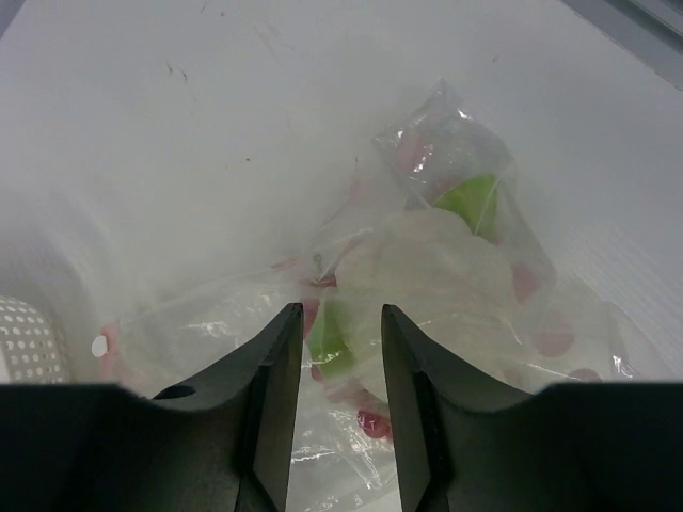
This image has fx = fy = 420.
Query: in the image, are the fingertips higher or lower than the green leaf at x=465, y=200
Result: Lower
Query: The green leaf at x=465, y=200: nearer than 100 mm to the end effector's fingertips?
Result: No
